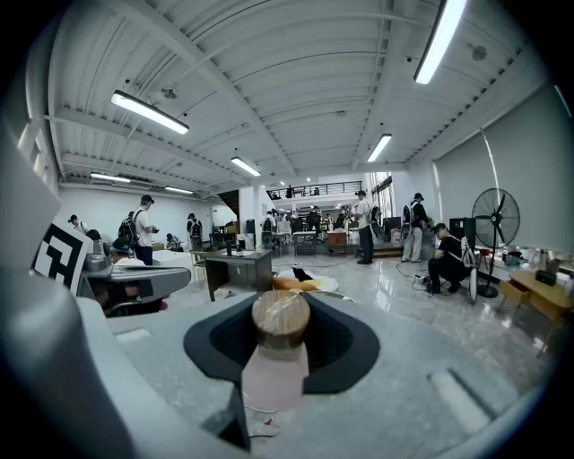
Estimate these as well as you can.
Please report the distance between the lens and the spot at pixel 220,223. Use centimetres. The depth is 641.7 centimetres.
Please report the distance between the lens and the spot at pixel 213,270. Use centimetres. The depth is 172.7 centimetres.
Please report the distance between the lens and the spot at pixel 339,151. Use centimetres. The depth is 304.1 centimetres.
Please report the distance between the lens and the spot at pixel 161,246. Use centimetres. The depth is 357.7 centimetres.
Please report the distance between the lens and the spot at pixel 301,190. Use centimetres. The depth is 553.9 centimetres.
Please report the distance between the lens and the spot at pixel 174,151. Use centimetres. The depth is 221.4 centimetres.
